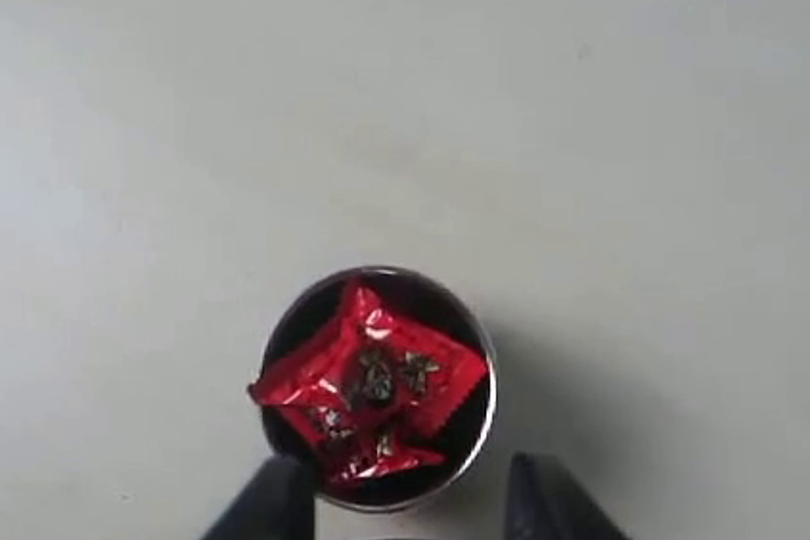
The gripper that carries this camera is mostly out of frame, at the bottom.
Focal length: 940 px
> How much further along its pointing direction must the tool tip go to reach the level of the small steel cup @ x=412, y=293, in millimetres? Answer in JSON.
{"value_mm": 138}
